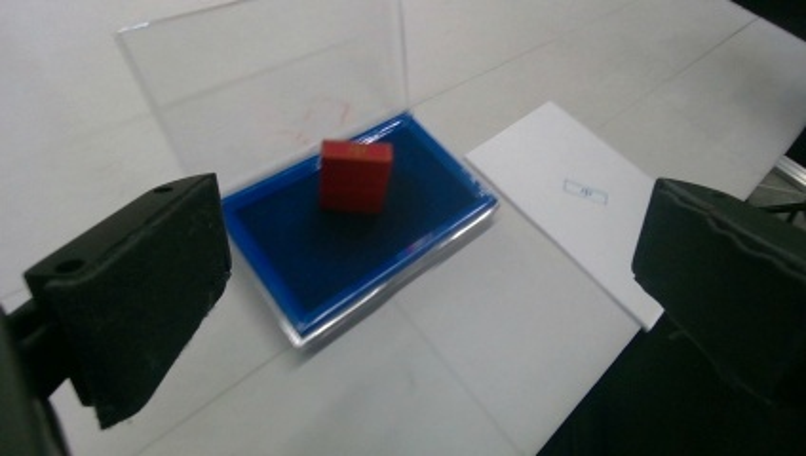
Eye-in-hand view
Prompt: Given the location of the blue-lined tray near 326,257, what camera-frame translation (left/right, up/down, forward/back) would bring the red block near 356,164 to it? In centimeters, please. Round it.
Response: Left by 2 centimeters, down by 4 centimeters, forward by 1 centimeter.

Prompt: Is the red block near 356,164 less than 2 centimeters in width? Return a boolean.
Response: False

